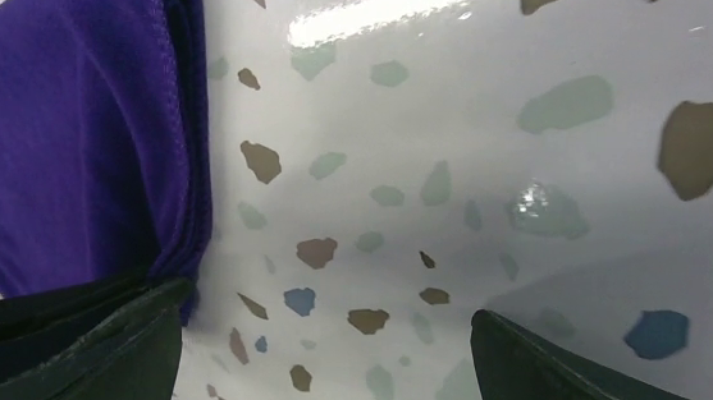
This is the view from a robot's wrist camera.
Operator: How far the fingers are from the purple cloth at pixel <62, 110>?
Robot: roughly 17.3 cm
